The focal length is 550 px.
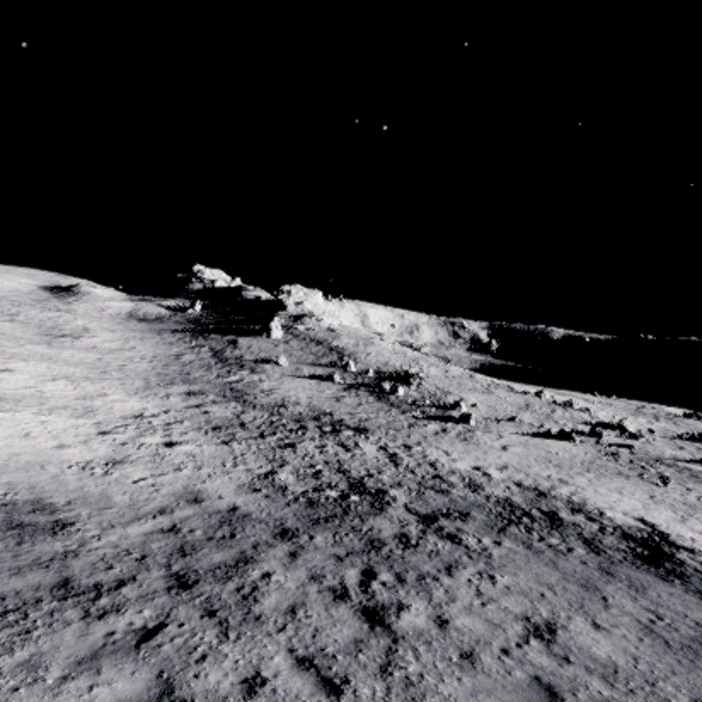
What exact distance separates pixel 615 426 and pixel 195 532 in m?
54.7

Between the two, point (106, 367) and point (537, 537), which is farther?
point (106, 367)

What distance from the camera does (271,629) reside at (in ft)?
30.3

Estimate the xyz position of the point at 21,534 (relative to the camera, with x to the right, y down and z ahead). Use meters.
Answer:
(-7.45, 4.11, 12.11)

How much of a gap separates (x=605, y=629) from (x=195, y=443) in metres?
19.0

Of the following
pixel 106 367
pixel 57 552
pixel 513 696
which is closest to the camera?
pixel 513 696

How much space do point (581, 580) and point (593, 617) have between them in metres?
2.65

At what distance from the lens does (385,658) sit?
875cm

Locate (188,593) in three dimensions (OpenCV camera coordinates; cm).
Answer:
(-304, 445, 1025)

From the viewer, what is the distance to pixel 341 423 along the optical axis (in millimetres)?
37340

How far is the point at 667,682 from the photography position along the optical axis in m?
9.19

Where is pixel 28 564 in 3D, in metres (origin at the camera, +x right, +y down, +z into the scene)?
(-6.28, 4.13, 10.48)

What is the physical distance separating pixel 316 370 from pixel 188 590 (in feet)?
177

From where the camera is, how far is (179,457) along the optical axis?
22.6m

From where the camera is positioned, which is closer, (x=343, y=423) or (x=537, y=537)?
(x=537, y=537)

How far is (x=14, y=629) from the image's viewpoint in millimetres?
7960

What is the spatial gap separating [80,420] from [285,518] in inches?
578

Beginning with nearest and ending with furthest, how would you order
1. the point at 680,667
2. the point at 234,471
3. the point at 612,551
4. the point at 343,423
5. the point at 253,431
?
the point at 680,667
the point at 612,551
the point at 234,471
the point at 253,431
the point at 343,423

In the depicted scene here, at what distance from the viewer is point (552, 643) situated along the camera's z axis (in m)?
10.1

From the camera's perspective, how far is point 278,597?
34.9 feet

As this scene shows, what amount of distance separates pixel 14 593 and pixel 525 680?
8.22 meters

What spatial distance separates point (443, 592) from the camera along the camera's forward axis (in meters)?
12.0

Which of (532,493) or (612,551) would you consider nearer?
(612,551)
